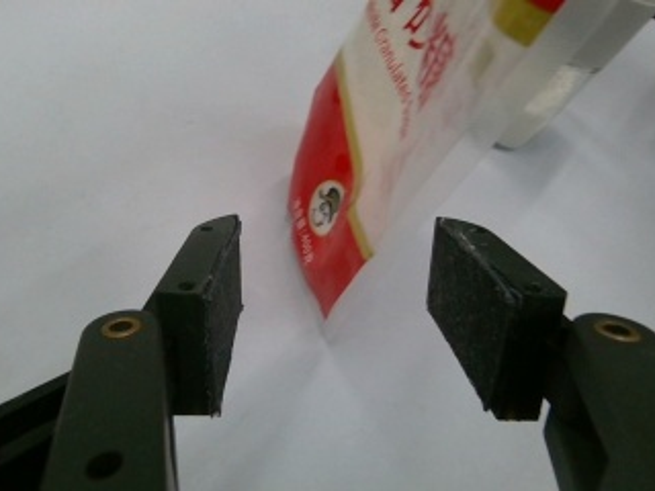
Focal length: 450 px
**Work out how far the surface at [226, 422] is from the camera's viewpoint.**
Close to 15.9 cm.

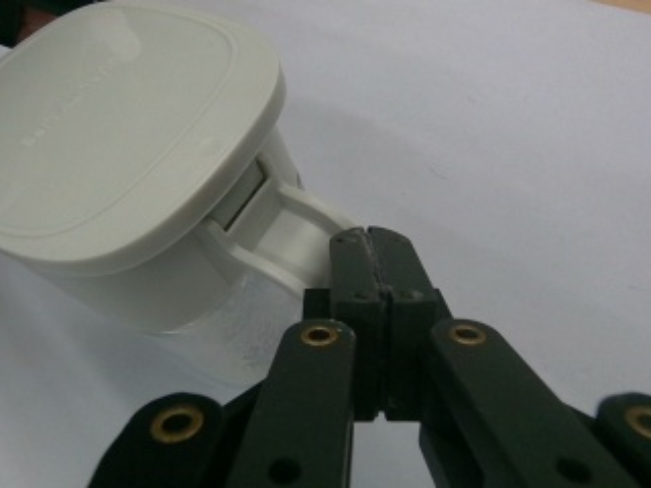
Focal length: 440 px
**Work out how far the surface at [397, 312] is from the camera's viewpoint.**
Close to 7.9 cm.

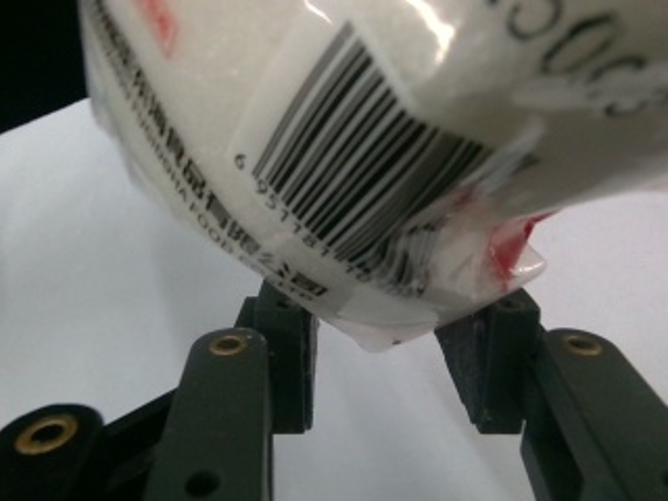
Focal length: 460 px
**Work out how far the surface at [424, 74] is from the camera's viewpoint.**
Close to 3.8 cm.

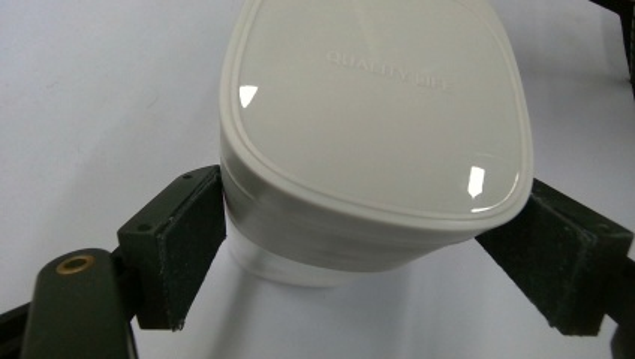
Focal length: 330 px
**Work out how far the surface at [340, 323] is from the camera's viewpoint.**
Close to 16.0 cm.

